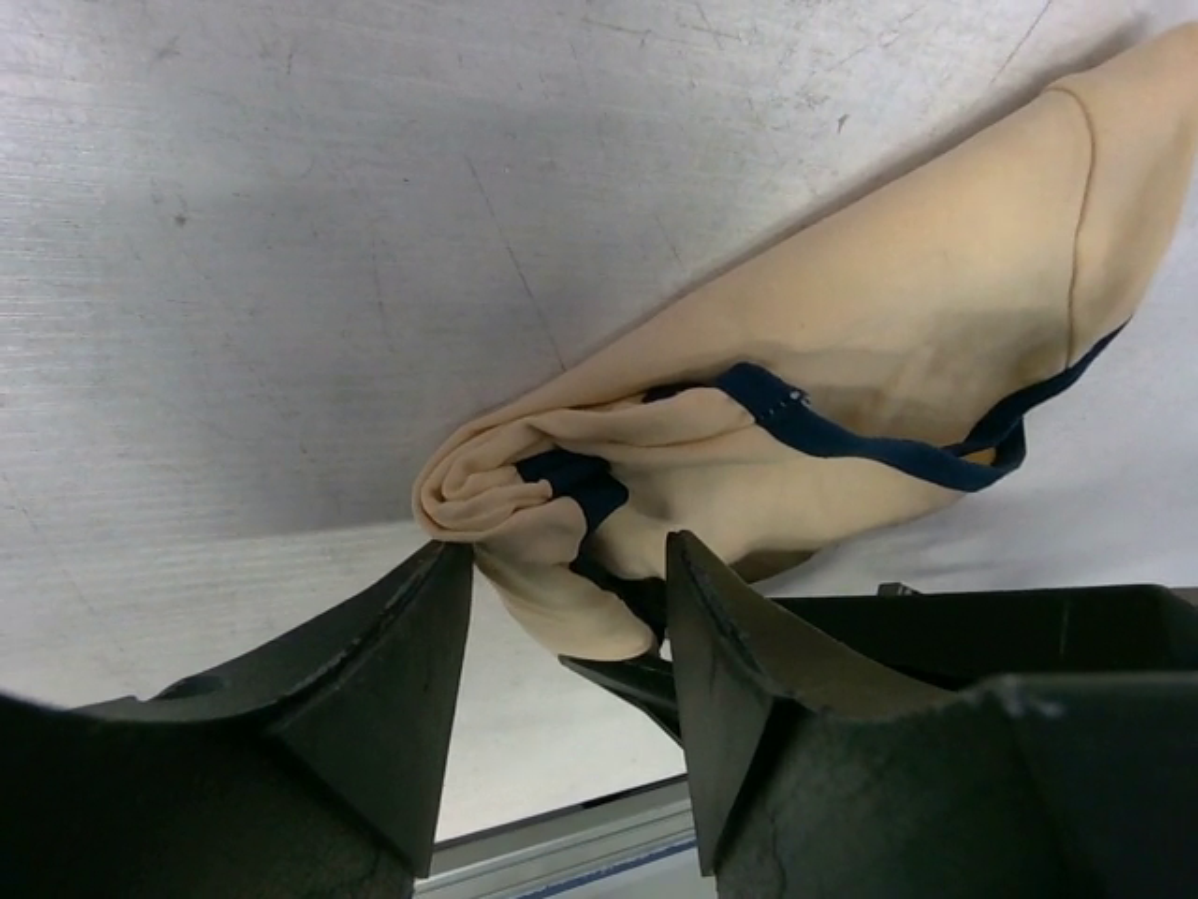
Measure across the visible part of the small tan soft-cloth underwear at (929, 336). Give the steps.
Actual size ≈ 15.5 cm
Edges: (497, 585), (1185, 189)
Size in pixels = √((1185 − 497)² + (585 − 189)²) = 794 px
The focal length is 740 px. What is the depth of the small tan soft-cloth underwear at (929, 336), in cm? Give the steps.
Distance from the camera = focal length × actual size / size in pixels = 740 × 15.5 / 794 = 14.4 cm
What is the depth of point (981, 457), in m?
0.176
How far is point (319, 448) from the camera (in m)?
0.134
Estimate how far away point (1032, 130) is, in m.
0.131
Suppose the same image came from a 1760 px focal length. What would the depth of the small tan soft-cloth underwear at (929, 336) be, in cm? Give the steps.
Distance from the camera = focal length × actual size / size in pixels = 1760 × 15.5 / 794 = 34.4 cm
